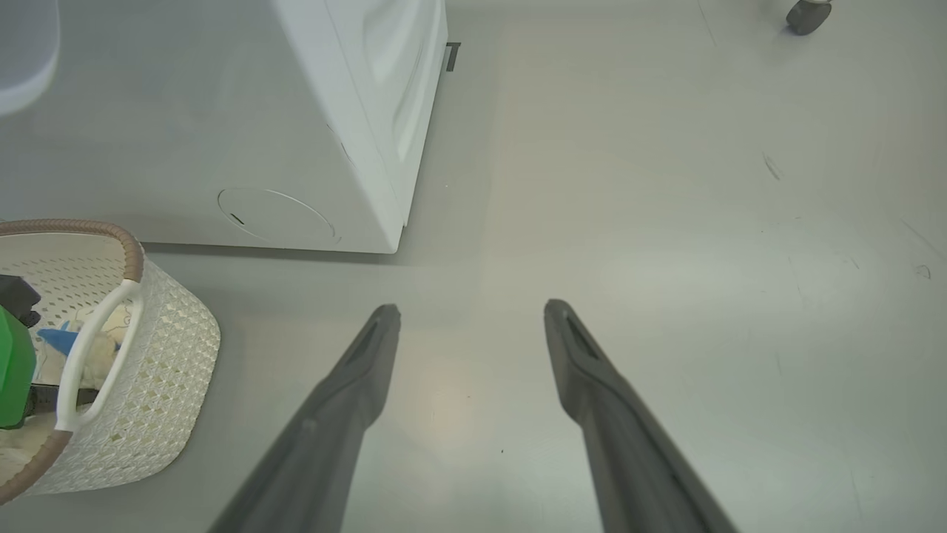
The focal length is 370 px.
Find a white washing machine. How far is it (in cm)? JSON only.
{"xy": [215, 119], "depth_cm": 24.5}
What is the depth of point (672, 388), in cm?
33.4
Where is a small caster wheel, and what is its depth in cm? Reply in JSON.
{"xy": [800, 19], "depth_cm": 56.2}
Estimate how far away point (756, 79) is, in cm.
52.8
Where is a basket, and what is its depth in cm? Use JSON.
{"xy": [116, 441], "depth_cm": 25.6}
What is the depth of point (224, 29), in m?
0.188
